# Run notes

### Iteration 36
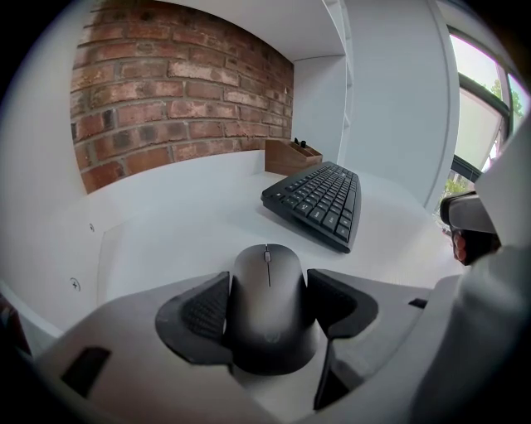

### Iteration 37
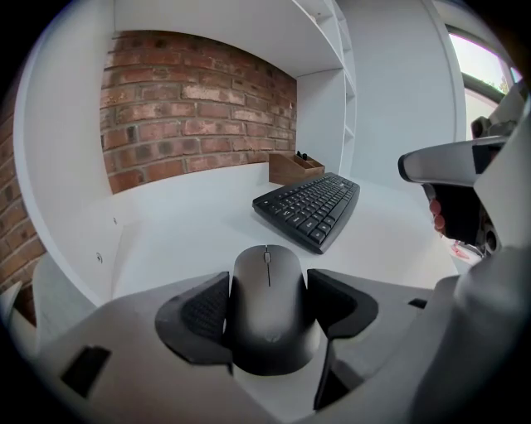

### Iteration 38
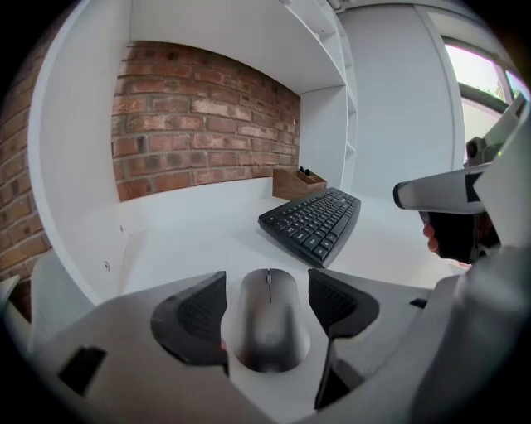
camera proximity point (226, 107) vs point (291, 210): point (291, 210)
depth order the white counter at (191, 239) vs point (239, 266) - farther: the white counter at (191, 239)
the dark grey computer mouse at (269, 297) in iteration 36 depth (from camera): 76 millimetres
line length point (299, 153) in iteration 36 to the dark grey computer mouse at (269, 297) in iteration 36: 384 millimetres
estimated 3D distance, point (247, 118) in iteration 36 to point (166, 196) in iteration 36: 394 millimetres
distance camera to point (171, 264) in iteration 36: 114 millimetres
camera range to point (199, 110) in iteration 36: 274 millimetres
